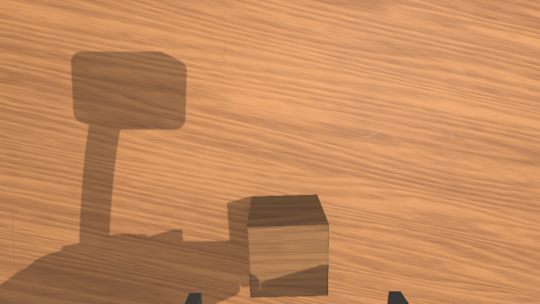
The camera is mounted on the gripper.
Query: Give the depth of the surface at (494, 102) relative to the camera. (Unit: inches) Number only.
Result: 6.8
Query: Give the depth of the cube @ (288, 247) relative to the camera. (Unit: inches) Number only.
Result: 5.9
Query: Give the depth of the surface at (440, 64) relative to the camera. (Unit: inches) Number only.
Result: 6.6
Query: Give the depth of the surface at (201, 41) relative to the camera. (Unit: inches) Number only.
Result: 6.5
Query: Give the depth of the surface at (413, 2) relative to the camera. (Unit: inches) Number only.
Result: 6.3
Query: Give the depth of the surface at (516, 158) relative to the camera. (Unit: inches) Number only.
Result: 7.1
